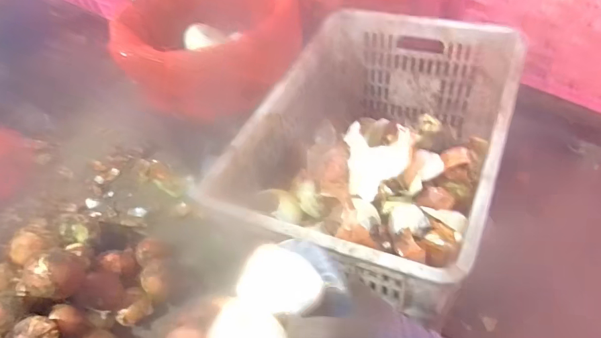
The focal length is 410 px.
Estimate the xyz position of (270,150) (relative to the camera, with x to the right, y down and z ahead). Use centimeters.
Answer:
(-5.0, -3.0, 70.1)

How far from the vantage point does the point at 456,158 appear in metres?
0.563

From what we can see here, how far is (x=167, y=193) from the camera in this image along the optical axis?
1.112m

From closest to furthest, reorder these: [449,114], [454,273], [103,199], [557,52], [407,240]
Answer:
[454,273] < [407,240] < [449,114] < [557,52] < [103,199]

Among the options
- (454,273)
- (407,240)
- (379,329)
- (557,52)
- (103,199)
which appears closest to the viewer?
(379,329)

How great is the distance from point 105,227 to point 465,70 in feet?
2.860

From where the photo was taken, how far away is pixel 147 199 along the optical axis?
1.116 m

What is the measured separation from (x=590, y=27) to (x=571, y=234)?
1.473ft

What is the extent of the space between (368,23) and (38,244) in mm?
791

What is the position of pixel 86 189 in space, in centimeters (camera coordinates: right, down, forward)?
(-60.0, 5.9, 115.2)

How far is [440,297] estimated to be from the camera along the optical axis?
48.5cm

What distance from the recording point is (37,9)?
1521 mm

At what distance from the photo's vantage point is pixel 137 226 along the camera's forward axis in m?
1.066

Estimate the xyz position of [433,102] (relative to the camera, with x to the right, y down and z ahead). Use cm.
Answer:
(28.0, -13.8, 88.6)

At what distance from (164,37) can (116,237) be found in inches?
19.24

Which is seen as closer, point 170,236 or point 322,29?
point 322,29

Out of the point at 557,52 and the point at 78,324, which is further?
the point at 557,52

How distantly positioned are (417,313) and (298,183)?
24.9 centimetres

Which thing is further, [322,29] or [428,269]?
[322,29]

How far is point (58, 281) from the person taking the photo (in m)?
0.726

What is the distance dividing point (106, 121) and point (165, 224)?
0.764m

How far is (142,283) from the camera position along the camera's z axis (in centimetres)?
85.3

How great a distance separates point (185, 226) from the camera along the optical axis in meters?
1.064
